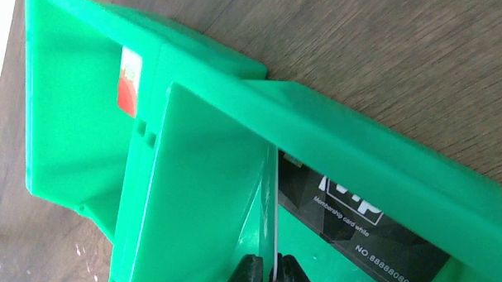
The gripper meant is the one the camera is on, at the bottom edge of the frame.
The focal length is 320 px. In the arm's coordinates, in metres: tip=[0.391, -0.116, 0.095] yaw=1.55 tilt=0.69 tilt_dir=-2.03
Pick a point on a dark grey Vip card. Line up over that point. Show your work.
Dark grey Vip card: pixel (403, 262)
Going straight down, the gripper lands at: (350, 217)
Gap right in the picture ≈ 0.023 m
Gap up in the picture ≈ -0.016 m
Picture right, in the arm's axes = (cos(yaw), sin(yaw)) = (cos(1.55), sin(1.55)) = (0.021, 1.000)
Picture up, in the arm's axes = (-sin(yaw), cos(yaw)) = (-1.000, 0.021)
Move = gap right × picture right + gap up × picture up = 0.023 × (0.021, 1.000) + (-0.016) × (-1.000, 0.021) = (0.016, 0.023) m
New position = tip + move = (0.391, -0.116) + (0.016, 0.023) = (0.407, -0.093) m
Distance to move = √(0.016² + 0.023²) = 0.028 m
Already lined up (within 0.02 m)? 0.028 ≥ 0.02, so no
